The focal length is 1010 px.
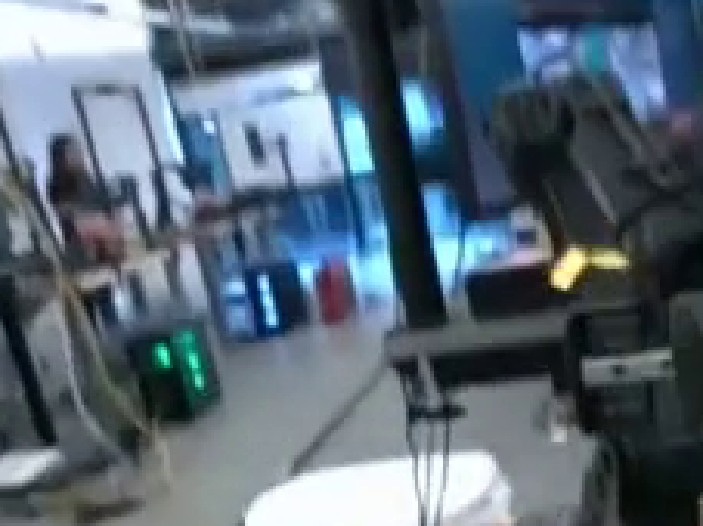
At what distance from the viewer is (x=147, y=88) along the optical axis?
5.497 meters

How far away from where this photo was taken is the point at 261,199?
546.7cm

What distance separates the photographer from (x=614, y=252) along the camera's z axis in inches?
25.72

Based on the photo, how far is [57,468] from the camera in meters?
4.159

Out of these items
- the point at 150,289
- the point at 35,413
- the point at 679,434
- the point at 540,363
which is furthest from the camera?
the point at 150,289

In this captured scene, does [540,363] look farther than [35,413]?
No

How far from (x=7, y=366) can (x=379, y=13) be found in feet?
12.312

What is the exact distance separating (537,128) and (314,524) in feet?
3.266

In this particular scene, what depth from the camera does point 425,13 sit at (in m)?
0.954

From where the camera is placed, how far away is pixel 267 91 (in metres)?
5.456

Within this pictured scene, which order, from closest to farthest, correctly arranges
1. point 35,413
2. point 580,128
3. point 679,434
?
point 679,434, point 580,128, point 35,413

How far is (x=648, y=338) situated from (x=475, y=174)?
0.544 metres

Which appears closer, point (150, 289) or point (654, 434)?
point (654, 434)

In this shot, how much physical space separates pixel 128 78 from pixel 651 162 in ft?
16.829

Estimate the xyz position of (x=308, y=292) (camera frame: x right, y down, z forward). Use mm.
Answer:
(-206, 163, 5426)

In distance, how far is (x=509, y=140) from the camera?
73.1 centimetres

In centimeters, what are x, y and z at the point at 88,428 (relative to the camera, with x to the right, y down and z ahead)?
(-107.8, 70.5, 442.5)

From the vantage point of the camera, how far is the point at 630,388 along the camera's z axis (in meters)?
0.419

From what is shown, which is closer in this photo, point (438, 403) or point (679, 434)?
point (679, 434)

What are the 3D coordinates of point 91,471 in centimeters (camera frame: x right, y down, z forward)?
(-102.2, 84.8, 421.4)

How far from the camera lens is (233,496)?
360.6cm

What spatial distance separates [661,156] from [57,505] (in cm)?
369.1

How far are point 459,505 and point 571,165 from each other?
2.995 ft
